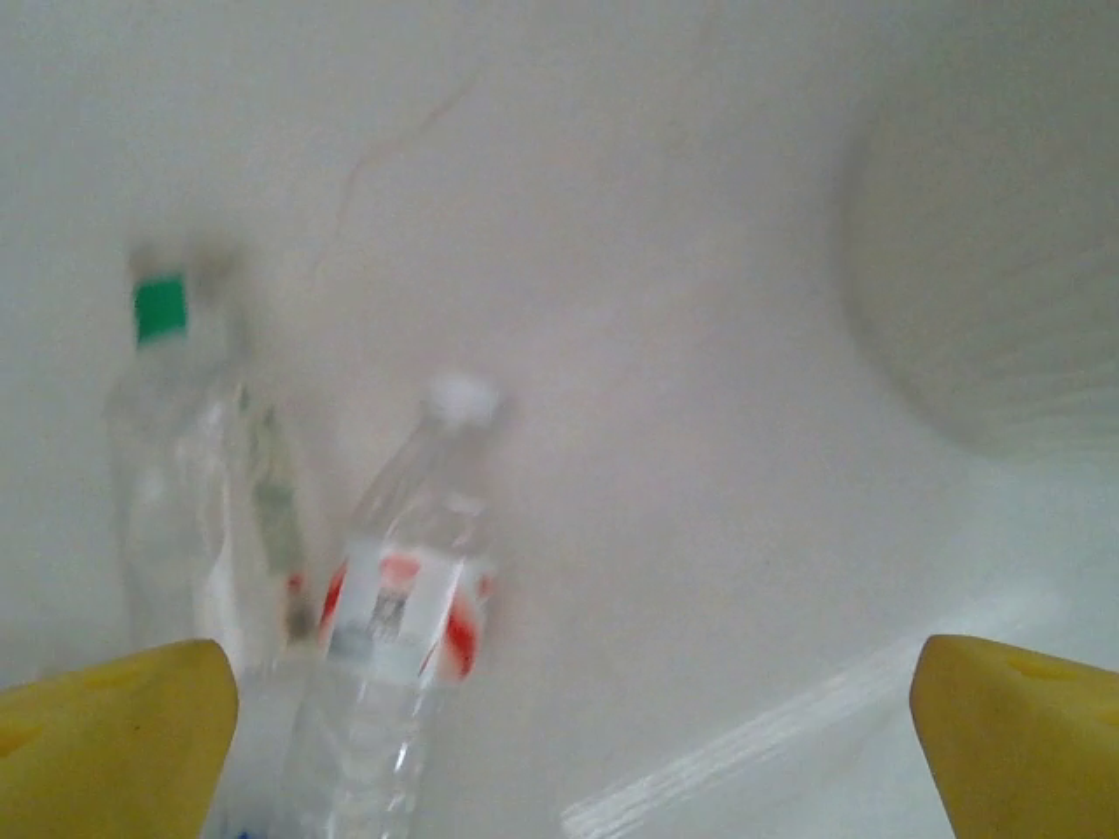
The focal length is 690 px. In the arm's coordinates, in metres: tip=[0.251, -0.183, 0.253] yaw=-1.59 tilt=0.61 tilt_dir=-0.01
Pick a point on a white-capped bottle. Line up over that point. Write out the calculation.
White-capped bottle: at (413, 593)
Spot straight below the gripper: (576, 571)
Gap right in the picture ≈ -0.061 m
Gap up in the picture ≈ -0.004 m
Picture right, in the arm's axes = (cos(yaw), sin(yaw)) = (cos(-1.59), sin(-1.59)) = (-0.019, -1.000)
Picture up, in the arm's axes = (-sin(yaw), cos(yaw)) = (1.000, -0.019)
Move = gap right × picture right + gap up × picture up = -0.061 × (-0.019, -1.000) + (-0.004) × (1.000, -0.019) = (-0.003, 0.061) m
Target = tip + move = (0.251, -0.183) + (-0.003, 0.061) = (0.248, -0.122) m
Distance to move = √((-0.003)² + 0.061²) = 0.061 m
Already lined up (within 0.02 m)? 0.061 ≥ 0.02, so no
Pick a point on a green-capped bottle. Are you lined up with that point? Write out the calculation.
Green-capped bottle: at (193, 506)
Spot straight below the gripper: (576, 571)
Gap right in the picture ≈ -0.154 m
Gap up in the picture ≈ 0.030 m
Picture right, in the arm's axes = (cos(yaw), sin(yaw)) = (cos(-1.59), sin(-1.59)) = (-0.019, -1.000)
Picture up, in the arm's axes = (-sin(yaw), cos(yaw)) = (1.000, -0.019)
Move = gap right × picture right + gap up × picture up = -0.154 × (-0.019, -1.000) + 0.030 × (1.000, -0.019) = (0.033, 0.153) m
Target = tip + move = (0.251, -0.183) + (0.033, 0.153) = (0.284, -0.030) m
Distance to move = √(0.033² + 0.153²) = 0.157 m
Lined up (within 0.02 m)? 0.157 ≥ 0.02, so no
